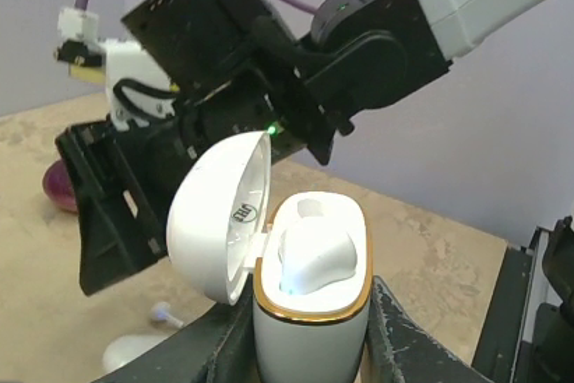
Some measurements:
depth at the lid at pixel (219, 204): 10 centimetres
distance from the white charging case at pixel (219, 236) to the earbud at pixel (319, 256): 2 centimetres
